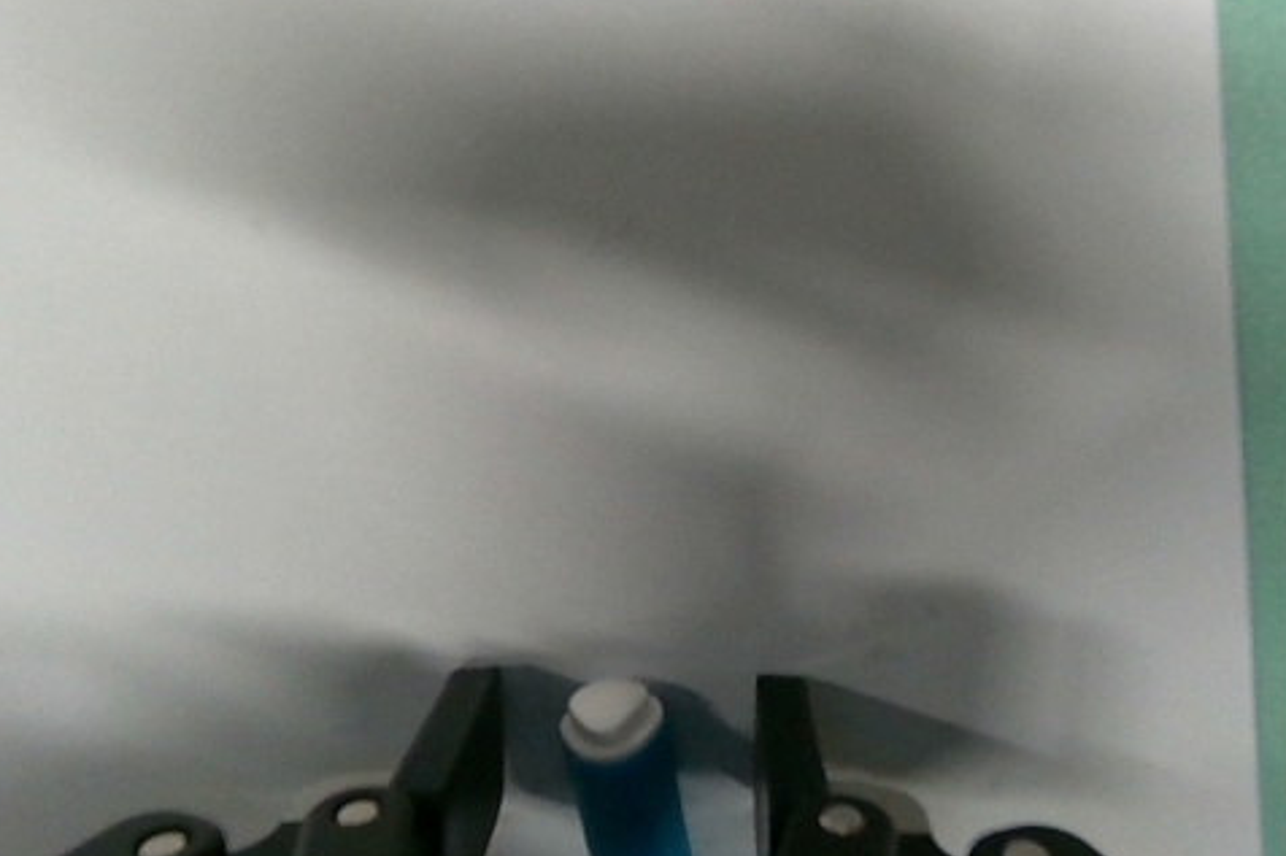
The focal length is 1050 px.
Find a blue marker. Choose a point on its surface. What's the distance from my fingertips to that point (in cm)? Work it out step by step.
Where the fingertips would meet: at (629, 736), depth ≈ 16.4 cm
Blue marker: at (617, 727), depth ≈ 14.7 cm
Forward = object depth - fingertip depth = 14.7 - 16.4 = -1.7 cm
Right of the fingertips ≈ -0.1 cm
Down from the fingertips ≈ -0.7 cm
Total distance = √(forward² + right² + down²) = √((-1.7)² + (-0.1)² + (-0.7)²) = 1.8 cm
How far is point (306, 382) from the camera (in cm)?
14.6
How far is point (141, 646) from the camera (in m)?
0.162
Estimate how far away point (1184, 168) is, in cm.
12.9
